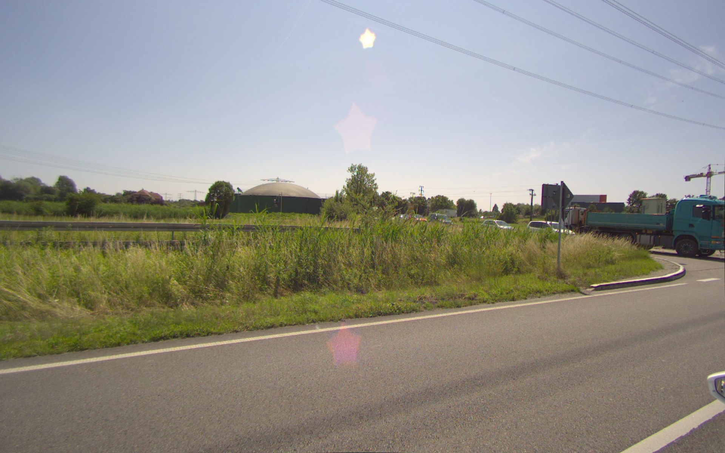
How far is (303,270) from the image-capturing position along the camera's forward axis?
8728 mm

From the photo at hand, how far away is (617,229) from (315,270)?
25507 mm

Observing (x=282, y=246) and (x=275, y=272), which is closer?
(x=275, y=272)

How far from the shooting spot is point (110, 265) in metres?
6.81

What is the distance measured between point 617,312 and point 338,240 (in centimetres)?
636

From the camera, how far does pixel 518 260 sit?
498 inches

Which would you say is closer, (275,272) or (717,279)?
(275,272)

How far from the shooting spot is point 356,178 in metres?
73.1

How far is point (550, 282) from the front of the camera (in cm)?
937

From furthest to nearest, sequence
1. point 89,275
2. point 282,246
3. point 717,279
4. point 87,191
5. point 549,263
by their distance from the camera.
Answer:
point 87,191 → point 717,279 → point 549,263 → point 282,246 → point 89,275

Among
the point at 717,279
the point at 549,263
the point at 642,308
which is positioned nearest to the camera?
the point at 642,308

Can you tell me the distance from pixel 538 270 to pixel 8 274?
11530 millimetres

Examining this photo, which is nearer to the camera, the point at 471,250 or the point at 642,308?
the point at 642,308

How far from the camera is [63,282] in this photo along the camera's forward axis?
21.1ft

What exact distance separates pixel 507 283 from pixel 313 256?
15.5 feet

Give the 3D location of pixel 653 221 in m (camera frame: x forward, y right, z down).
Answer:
(23.24, 17.98, -0.49)

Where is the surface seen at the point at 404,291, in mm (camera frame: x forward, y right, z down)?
(7891, 832, 1283)

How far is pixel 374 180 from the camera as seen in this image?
73.1 meters

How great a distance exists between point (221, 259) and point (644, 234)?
26.2 meters

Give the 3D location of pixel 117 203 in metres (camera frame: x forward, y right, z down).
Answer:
(68.87, -45.85, -4.53)

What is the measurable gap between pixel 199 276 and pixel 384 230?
5.03 m

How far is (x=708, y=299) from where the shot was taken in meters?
8.16

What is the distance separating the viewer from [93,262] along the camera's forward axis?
6.88 metres
